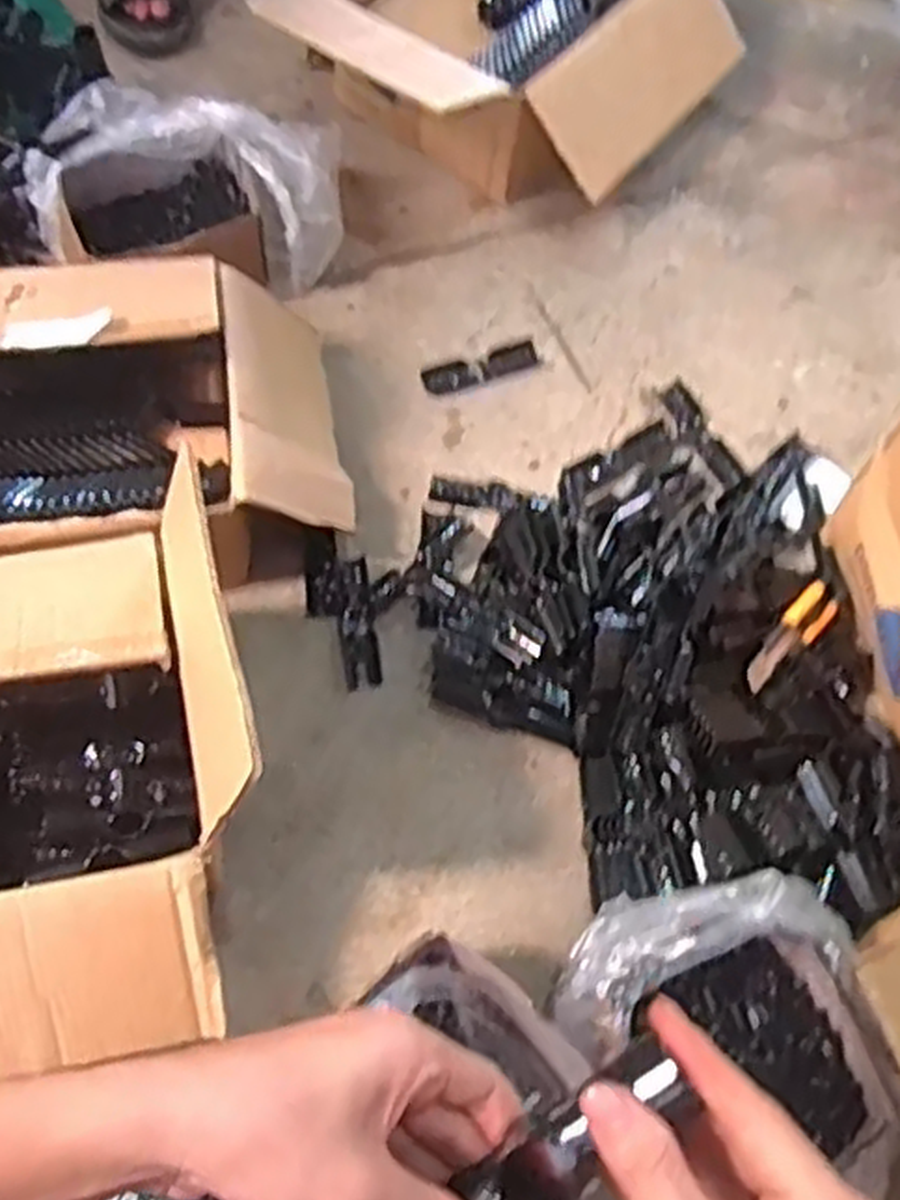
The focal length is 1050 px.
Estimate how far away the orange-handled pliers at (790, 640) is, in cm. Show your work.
Edges: (836, 597), (748, 688)
Real size parallel to the image plane ~ 11.1 cm
Size in the image = sqrt((836 - 748)**2 + (688 - 597)**2) = 127 px
Distance = focal length * real size / size in the image = 1050 * 11.1 / 127 = 91.8 cm
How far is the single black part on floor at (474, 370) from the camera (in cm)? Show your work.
Edges: (423, 387), (537, 352)
Real size parallel to the image plane ~ 12.6 cm
Size in the image = sqrt((537 - 423)**2 + (387 - 352)**2) = 119 px
Distance = focal length * real size / size in the image = 1050 * 12.6 / 119 = 111.2 cm
